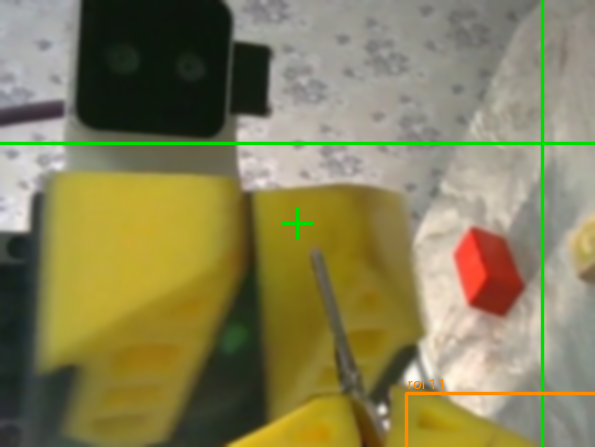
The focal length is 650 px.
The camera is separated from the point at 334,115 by 65.6 cm.
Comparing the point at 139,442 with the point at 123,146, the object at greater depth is the point at 123,146.
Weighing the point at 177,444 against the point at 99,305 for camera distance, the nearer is the point at 99,305.
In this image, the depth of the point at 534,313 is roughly 40.8 cm.
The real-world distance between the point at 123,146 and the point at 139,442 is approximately 8.0 cm.
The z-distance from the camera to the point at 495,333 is 44.7 cm.
